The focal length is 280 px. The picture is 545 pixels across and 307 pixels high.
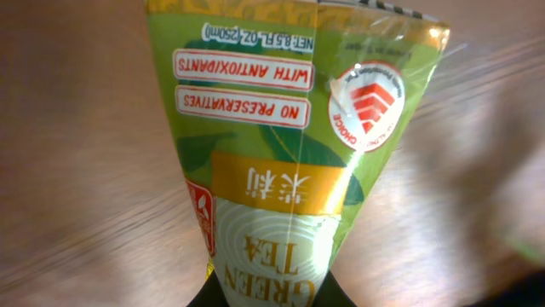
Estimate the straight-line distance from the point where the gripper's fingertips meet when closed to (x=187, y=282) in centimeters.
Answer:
23.5

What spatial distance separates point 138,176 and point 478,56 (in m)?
0.338

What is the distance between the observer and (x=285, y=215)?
58mm

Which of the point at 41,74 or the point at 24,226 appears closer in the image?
the point at 41,74

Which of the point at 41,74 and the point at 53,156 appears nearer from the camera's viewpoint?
the point at 41,74

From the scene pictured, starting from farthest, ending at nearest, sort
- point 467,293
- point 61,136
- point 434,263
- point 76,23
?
point 467,293 → point 434,263 → point 61,136 → point 76,23

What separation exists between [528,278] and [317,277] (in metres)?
0.512

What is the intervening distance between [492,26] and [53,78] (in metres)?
0.381

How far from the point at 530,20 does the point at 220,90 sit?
347mm

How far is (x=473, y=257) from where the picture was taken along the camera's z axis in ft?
1.176

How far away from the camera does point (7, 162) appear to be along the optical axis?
219 millimetres

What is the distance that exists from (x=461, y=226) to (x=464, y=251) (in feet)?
0.141

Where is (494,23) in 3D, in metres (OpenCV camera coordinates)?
(0.207, -0.123, 0.257)

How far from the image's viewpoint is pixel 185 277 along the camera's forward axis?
0.936ft

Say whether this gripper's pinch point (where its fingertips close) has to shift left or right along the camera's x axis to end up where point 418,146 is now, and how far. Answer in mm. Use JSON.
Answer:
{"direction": "right", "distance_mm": 151}

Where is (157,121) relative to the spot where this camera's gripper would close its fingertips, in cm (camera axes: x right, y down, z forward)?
(-9.6, -6.1, 13.5)

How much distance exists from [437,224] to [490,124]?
0.127 m

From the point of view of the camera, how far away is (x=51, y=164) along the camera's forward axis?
8.87 inches

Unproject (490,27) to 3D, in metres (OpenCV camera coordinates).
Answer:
(0.205, -0.119, 0.258)

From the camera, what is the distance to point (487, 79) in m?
0.275

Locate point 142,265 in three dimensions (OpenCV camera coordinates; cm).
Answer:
(-13.0, 11.0, 27.2)

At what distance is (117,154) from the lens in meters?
0.233

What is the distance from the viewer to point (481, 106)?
0.932ft

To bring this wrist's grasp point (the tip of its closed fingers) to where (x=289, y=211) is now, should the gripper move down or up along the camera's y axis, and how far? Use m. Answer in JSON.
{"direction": "up", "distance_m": 0.022}

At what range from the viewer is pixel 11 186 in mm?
225

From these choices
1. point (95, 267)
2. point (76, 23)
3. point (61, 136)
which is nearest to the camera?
point (76, 23)
